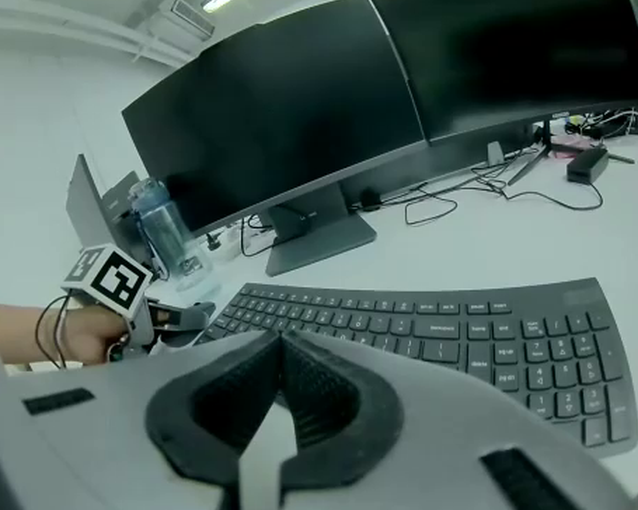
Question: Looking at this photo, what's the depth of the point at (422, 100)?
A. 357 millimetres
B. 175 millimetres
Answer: A. 357 millimetres

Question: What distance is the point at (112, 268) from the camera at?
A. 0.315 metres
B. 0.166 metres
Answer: B. 0.166 metres

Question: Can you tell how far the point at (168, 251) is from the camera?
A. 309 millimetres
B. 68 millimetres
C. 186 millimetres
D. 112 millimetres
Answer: A. 309 millimetres

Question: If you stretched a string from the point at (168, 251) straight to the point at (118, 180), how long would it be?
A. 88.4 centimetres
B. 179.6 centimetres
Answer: B. 179.6 centimetres

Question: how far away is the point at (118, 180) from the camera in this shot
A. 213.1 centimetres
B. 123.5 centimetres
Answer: B. 123.5 centimetres

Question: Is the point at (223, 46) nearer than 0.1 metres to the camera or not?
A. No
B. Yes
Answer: A. No

